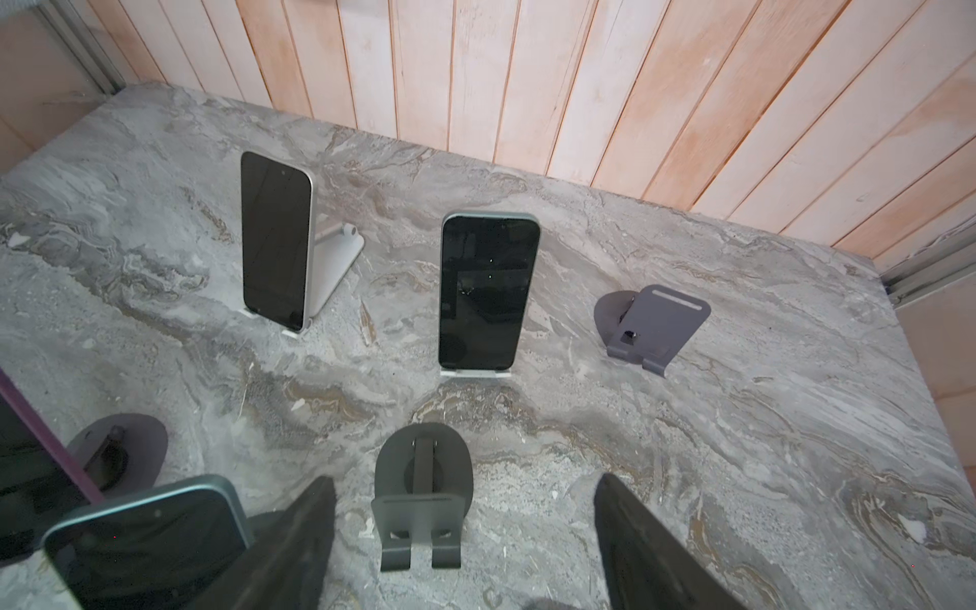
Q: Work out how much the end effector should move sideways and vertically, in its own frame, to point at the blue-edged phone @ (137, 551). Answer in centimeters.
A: left: 14.8 centimeters; down: 8.0 centimeters
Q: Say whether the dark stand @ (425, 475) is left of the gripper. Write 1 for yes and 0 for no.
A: 1
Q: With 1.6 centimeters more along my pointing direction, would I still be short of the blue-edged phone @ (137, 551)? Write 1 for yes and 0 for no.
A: 1
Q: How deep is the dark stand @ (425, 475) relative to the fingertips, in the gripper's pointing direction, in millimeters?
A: 122 millimeters
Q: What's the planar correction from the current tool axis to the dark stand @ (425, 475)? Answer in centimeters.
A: left: 2.8 centimeters; down: 15.3 centimeters
